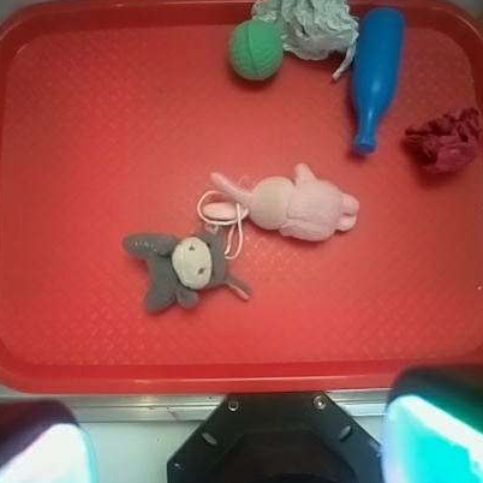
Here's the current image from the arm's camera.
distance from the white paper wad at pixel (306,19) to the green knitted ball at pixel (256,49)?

4.5cm

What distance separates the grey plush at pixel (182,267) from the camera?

26.9cm

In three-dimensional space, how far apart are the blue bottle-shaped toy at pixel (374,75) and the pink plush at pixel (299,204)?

11.7cm

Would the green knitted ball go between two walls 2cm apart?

No

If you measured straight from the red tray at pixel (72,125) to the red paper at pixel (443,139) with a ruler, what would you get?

27.2cm

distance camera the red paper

26.7cm

